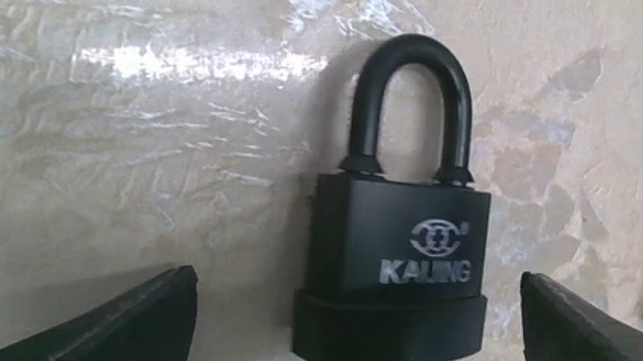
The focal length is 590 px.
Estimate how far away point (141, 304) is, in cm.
12.0
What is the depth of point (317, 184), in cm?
15.7
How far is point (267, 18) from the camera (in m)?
0.15
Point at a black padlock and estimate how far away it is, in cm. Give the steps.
Position in the image: (393, 299)
Edges: (313, 200), (489, 208)
Size in pixels = √((489 − 313)² + (208 − 200)²) = 176 px
Real size ≈ 4.9 cm
Distance = focal length × real size ÷ size in pixels = 590 × 4.9 ÷ 176 = 16.4 cm
